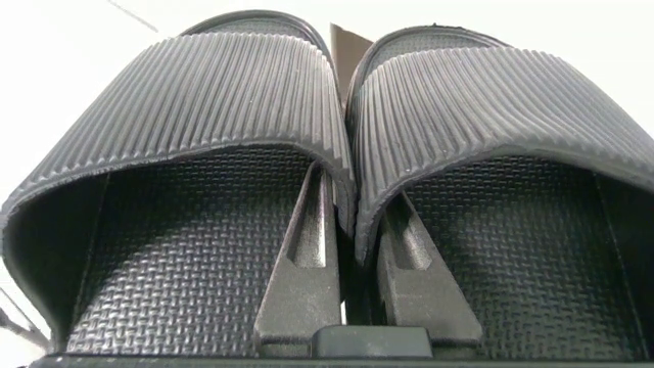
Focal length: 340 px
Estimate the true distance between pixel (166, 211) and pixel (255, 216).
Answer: 3.9 centimeters
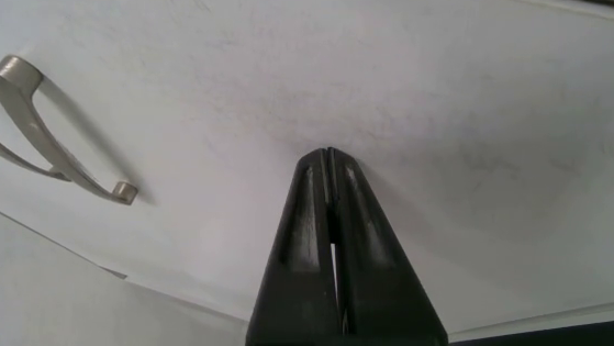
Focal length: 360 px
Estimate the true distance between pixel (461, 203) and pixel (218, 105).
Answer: 13.3 centimeters
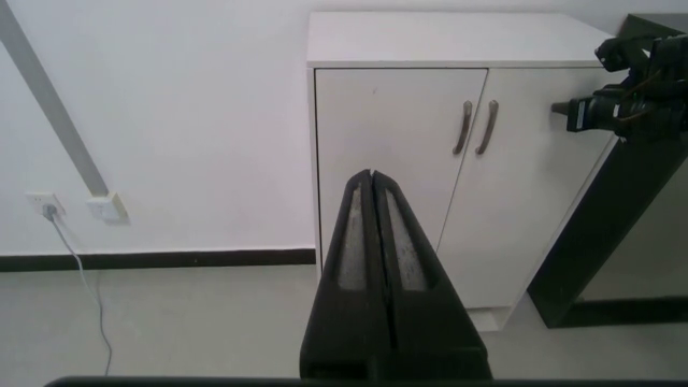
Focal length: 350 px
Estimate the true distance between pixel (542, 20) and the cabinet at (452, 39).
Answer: 23.8 centimeters
